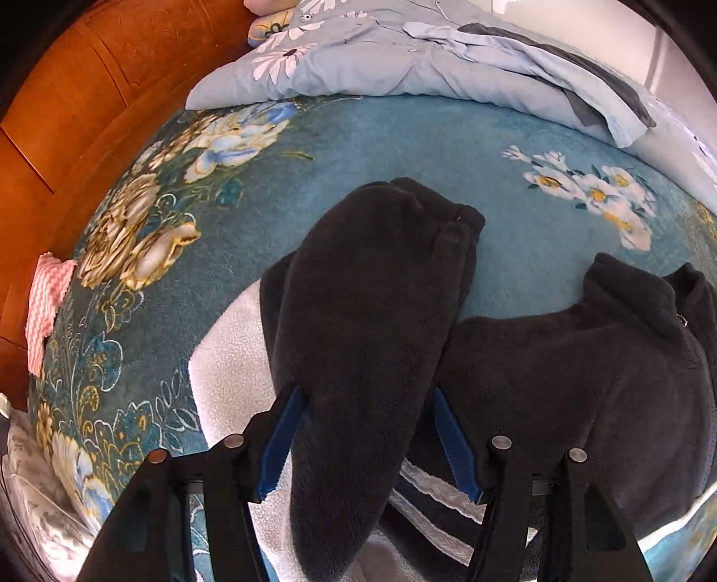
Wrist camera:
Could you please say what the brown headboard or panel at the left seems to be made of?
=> Polished wood.
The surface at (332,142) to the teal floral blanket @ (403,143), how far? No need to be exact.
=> approx 3 inches
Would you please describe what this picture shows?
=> A two-jaw gripper with blue inner pads is over a dark grey and white fleece garment lying on a teal floral bed cover, with a pale flowered duvet bunched up at the far end.
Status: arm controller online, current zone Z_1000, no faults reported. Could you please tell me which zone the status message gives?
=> The status message gives the zone as Z_1000.
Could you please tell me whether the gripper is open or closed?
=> It is open.
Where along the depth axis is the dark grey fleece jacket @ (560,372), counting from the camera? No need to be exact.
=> Around 4 inches.
